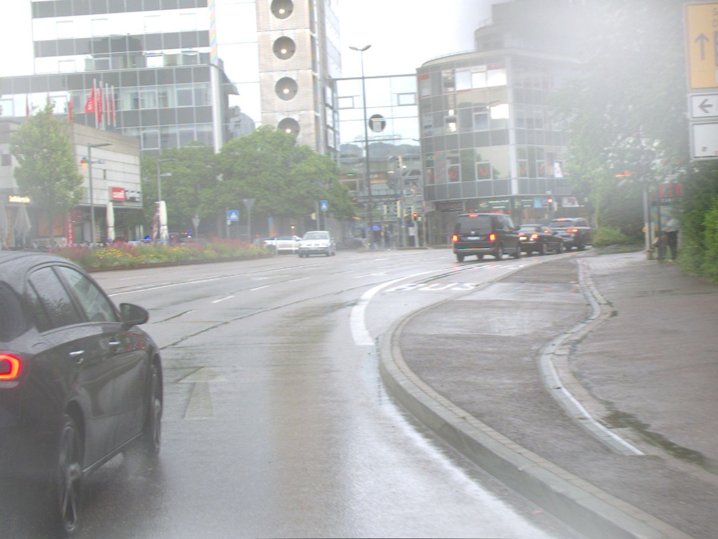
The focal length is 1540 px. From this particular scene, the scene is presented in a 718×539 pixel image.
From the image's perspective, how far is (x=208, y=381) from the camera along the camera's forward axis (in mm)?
15757

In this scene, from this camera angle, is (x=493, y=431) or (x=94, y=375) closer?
(x=94, y=375)

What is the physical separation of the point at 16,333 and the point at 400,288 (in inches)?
1180

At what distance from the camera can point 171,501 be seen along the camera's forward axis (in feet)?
28.2

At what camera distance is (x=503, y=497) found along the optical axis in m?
8.62

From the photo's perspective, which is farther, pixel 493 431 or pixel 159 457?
pixel 493 431

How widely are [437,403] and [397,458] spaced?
2.21 meters

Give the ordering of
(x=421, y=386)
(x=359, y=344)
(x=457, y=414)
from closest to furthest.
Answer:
(x=457, y=414) < (x=421, y=386) < (x=359, y=344)

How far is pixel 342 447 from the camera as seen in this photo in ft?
35.7

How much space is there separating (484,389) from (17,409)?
6.69 meters

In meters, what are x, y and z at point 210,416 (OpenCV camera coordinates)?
(-1.21, 1.19, 12.60)

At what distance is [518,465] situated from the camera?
890 cm

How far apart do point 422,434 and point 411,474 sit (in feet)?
5.64

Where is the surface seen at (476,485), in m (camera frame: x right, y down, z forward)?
(0.70, 1.29, 9.22)

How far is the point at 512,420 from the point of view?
10.9 metres

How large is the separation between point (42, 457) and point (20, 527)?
0.33m

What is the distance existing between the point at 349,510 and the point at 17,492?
2.42 metres

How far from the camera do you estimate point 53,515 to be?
6557 millimetres

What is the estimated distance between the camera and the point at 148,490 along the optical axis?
9020mm

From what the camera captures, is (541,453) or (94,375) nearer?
(94,375)

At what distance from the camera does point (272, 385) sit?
49.2 feet

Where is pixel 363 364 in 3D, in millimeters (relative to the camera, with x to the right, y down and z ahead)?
(46, 1054, 17115)

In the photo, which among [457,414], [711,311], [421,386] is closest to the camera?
[457,414]
